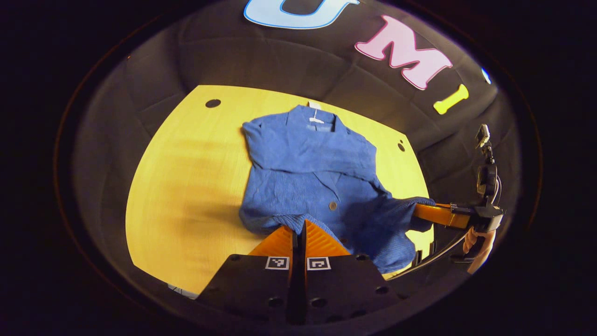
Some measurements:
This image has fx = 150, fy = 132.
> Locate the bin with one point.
I can't spot any bin.
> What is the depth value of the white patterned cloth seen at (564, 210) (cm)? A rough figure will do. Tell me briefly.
This photo doesn't show any white patterned cloth.
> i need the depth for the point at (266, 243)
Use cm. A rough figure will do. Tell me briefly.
The depth is 10 cm.
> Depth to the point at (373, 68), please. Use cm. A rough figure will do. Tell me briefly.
It's roughly 37 cm from the lens.
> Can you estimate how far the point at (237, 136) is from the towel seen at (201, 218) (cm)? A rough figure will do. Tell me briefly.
No towel in view, so I can't say.
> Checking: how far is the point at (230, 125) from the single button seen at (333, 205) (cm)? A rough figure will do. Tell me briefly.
That's roughly 39 cm.
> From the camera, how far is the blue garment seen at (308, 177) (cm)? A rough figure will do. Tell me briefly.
I'd say 37 cm.
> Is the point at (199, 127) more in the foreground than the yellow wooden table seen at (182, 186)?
No
